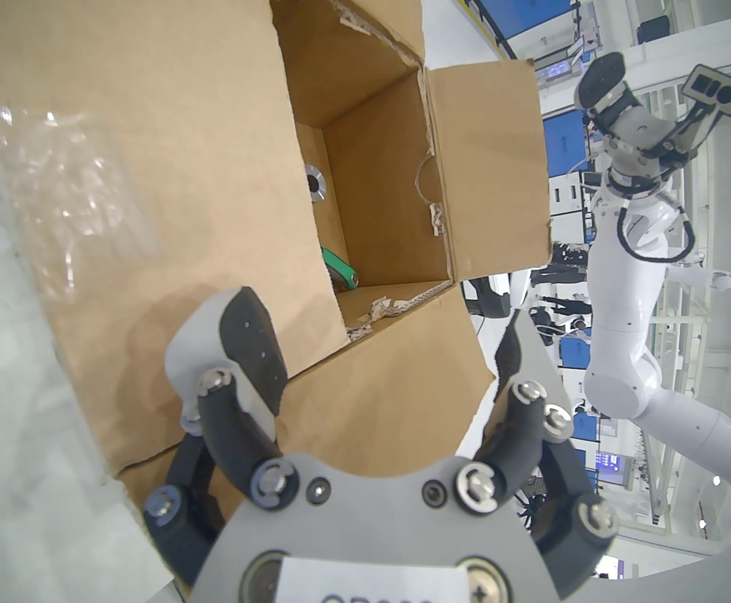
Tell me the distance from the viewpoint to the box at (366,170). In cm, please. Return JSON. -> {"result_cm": 34.9}
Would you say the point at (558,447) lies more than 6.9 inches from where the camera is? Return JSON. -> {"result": false}
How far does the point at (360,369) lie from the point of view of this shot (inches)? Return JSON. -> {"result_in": 6.9}
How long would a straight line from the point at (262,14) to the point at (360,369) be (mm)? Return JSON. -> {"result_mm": 199}
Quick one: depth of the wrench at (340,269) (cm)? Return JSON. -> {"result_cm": 34.9}
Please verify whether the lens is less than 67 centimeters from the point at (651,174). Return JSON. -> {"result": true}
